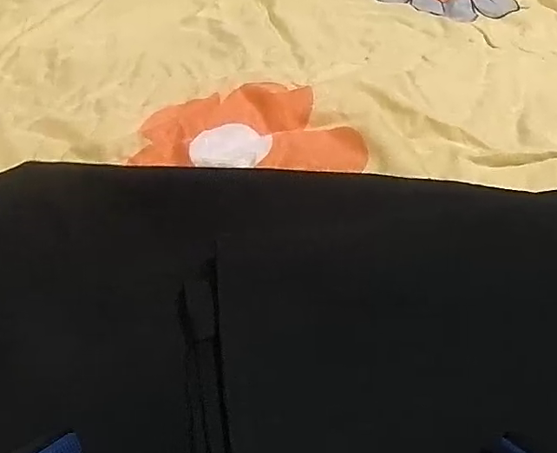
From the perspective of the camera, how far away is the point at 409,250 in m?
0.18

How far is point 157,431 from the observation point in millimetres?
145

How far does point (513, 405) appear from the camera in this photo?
143 millimetres

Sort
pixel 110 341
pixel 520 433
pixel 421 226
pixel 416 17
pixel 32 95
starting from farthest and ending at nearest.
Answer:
pixel 416 17, pixel 32 95, pixel 421 226, pixel 110 341, pixel 520 433

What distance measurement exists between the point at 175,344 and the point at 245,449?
37mm

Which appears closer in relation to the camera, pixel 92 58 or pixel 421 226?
pixel 421 226

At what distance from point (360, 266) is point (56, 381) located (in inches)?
3.43

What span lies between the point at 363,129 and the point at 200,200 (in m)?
0.08

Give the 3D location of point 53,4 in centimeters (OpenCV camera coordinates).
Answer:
(-14.4, -14.4, 38.2)

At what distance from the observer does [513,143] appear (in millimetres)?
245

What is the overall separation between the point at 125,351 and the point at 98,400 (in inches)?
0.63

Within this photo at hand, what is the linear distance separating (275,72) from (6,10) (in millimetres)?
213

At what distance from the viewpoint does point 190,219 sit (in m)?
0.20

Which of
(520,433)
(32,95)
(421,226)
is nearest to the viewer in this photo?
(520,433)

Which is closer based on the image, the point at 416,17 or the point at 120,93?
the point at 120,93

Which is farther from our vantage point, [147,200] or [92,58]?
[92,58]

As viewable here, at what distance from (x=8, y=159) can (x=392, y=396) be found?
0.598 ft

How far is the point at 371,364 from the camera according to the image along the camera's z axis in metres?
0.16

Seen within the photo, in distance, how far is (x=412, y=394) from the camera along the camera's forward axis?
14.9cm

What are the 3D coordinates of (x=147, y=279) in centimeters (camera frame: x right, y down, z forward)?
(-3.7, 1.5, 18.0)

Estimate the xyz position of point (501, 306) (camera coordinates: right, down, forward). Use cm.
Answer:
(6.0, 2.1, 16.7)

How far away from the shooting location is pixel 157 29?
0.34 meters

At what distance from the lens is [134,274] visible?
0.18m
